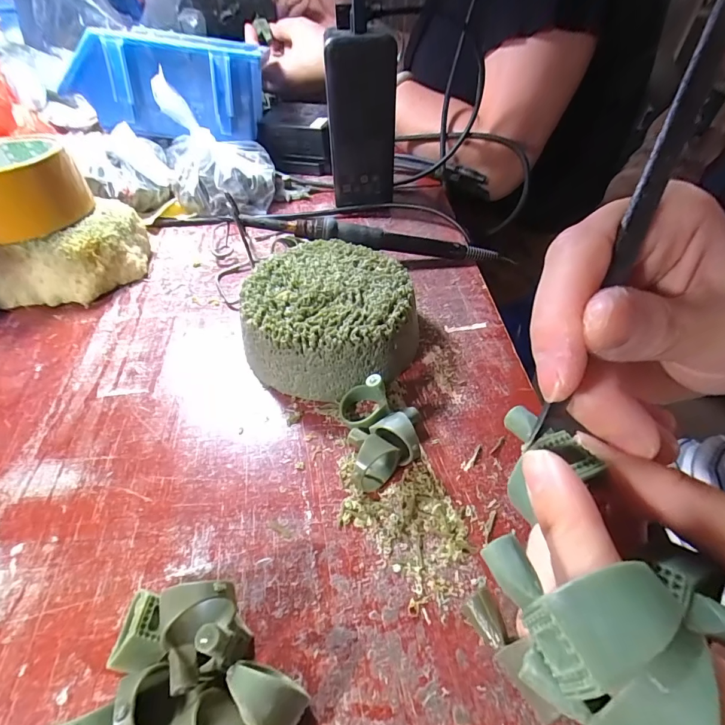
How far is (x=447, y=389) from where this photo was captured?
0.768 ft

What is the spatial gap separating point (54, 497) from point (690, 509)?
253mm

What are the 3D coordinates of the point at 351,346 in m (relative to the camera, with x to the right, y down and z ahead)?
(-0.006, -0.008, 0.208)

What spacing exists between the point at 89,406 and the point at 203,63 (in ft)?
1.034

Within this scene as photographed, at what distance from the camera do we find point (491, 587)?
0.536 ft

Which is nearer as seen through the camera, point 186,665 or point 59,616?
point 186,665

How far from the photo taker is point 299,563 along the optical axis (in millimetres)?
171

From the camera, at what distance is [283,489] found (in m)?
0.194

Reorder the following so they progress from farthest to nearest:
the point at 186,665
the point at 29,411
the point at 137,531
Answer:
1. the point at 29,411
2. the point at 137,531
3. the point at 186,665

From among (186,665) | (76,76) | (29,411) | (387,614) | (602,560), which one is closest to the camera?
(602,560)

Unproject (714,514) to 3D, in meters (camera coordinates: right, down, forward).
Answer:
(0.086, 0.037, 0.097)

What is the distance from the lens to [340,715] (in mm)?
138

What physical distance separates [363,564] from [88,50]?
1.499 feet

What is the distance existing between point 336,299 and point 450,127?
0.292 metres

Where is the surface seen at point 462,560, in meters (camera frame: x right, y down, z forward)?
(0.043, 0.085, 0.170)

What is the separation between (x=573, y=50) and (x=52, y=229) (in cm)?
46.0

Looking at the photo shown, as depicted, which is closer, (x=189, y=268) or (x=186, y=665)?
(x=186, y=665)

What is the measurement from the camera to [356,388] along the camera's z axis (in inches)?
8.70

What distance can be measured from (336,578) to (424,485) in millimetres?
58

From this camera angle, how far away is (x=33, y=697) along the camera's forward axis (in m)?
0.143

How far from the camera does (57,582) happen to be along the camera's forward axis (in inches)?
6.64

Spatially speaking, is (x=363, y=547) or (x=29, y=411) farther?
(x=29, y=411)

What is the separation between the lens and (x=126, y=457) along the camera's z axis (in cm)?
20.8
